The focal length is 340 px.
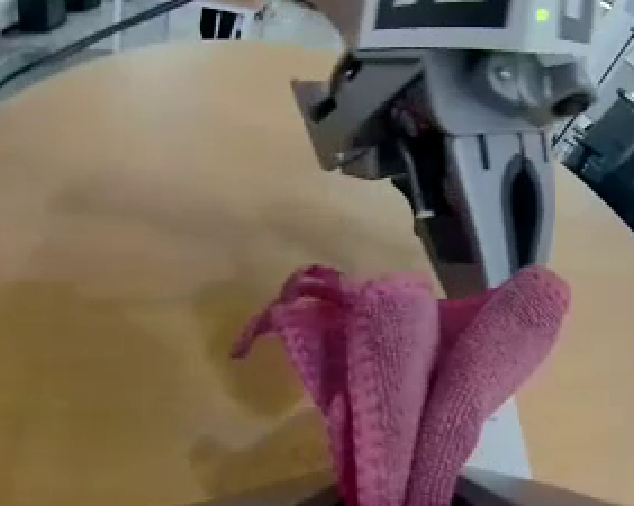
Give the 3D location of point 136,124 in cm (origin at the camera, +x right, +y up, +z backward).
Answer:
(-18.3, 12.8, -33.3)

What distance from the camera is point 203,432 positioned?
15.6 cm

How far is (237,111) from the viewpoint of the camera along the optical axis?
1.266 feet

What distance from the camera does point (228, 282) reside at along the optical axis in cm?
22.4

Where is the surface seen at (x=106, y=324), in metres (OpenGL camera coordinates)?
(-0.123, -0.038, -0.189)

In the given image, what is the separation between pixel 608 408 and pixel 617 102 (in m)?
2.671

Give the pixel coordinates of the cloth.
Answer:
(410,403)

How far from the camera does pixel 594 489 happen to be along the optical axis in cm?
15.3

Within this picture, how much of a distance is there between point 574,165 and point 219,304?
86.99 inches

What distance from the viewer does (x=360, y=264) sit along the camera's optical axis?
0.259 metres

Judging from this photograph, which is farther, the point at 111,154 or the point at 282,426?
the point at 111,154

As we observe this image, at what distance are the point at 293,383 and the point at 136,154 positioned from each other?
0.812 feet

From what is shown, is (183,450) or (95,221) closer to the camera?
(183,450)

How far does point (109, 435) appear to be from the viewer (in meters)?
0.149

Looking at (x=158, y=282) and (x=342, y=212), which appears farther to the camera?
(x=342, y=212)

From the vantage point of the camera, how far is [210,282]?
0.728ft

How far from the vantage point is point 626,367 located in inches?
9.53

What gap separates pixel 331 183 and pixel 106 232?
189 millimetres
